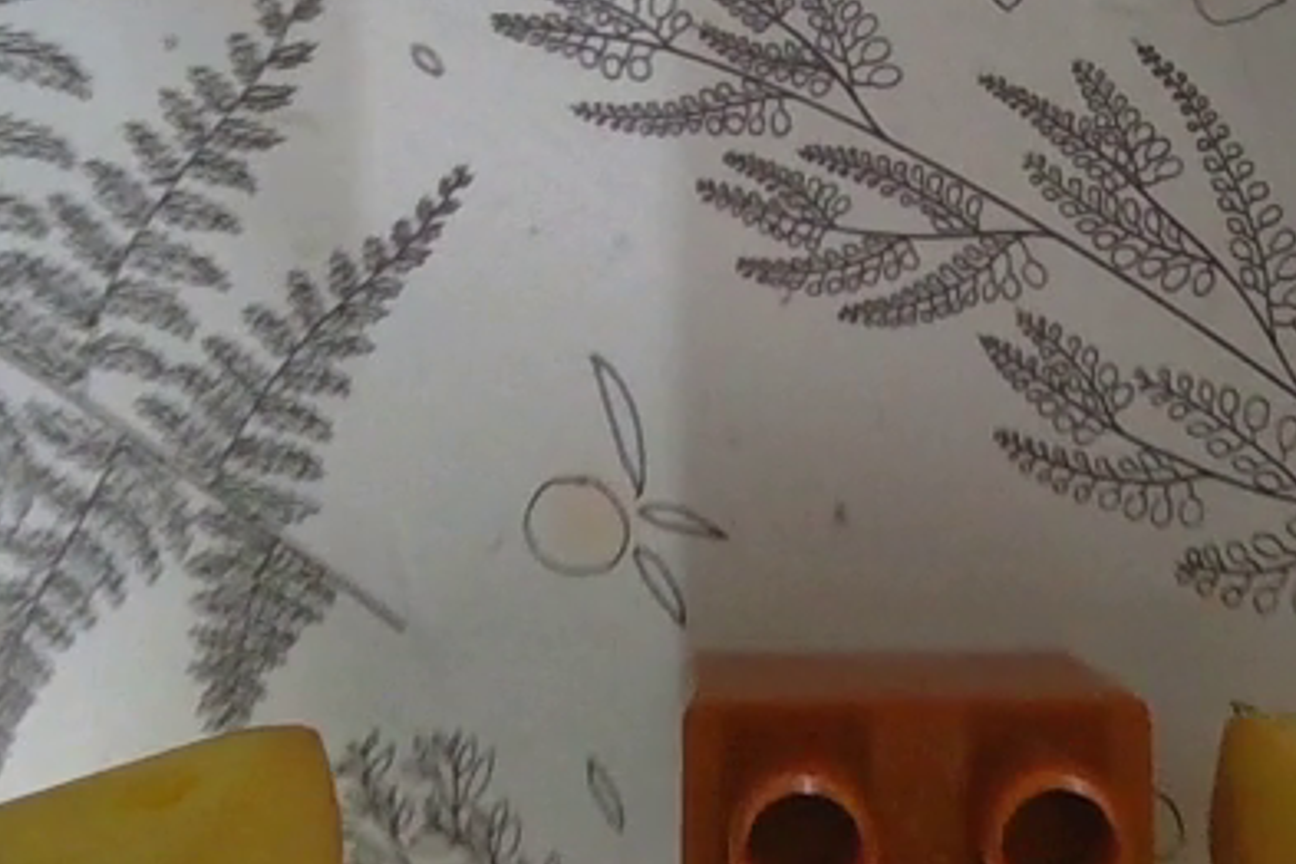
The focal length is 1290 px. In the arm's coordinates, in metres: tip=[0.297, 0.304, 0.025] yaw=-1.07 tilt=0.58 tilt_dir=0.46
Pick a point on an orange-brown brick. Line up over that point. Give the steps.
Orange-brown brick: pixel (918, 859)
Going straight down, the gripper lands at: (777, 786)
Offset right in the image ≈ 0.009 m
Offset up in the image ≈ -0.003 m
Image right, in the arm's axes = (cos(yaw), sin(yaw)) = (cos(-1.07), sin(-1.07)) = (0.480, -0.877)
Image up, in the arm's axes = (-sin(yaw), cos(yaw)) = (0.877, 0.480)
Move = offset right · image right + offset up · image up = 0.009 · (0.480, -0.877) + (-0.003) · (0.877, 0.480) = (0.002, -0.009) m
Goal = tip + move = (0.297, 0.304) + (0.002, -0.009) = (0.299, 0.295) m
Distance to move = √(0.002² + (-0.009)²) = 0.009 m
Lined up before moving (within 0.02 m)? 0.009 < 0.02, so yes
